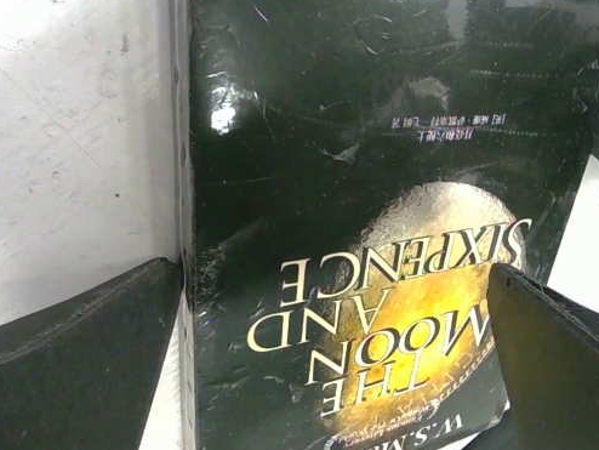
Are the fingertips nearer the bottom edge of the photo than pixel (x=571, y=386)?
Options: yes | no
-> no
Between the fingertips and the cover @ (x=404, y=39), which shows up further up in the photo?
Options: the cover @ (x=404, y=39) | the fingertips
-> the cover @ (x=404, y=39)
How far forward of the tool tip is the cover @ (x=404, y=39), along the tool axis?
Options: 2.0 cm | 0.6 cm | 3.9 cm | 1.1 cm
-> 3.9 cm
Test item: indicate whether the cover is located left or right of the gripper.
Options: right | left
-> right
